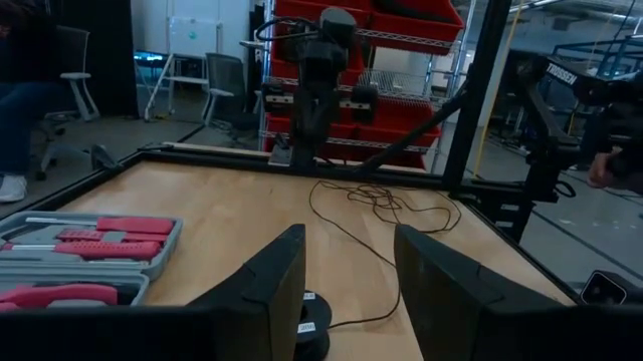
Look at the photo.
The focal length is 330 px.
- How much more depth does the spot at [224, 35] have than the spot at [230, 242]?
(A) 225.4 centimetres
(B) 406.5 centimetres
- (B) 406.5 centimetres
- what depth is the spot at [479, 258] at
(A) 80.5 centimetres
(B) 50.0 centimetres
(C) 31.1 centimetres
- (B) 50.0 centimetres
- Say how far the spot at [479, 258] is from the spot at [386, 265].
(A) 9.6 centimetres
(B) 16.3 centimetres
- (B) 16.3 centimetres
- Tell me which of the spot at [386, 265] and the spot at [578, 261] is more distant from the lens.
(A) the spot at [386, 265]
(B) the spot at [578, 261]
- (B) the spot at [578, 261]
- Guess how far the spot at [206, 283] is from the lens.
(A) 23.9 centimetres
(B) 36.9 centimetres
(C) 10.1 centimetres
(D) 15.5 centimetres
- (B) 36.9 centimetres
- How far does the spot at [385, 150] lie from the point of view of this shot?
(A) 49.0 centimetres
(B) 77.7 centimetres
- (B) 77.7 centimetres
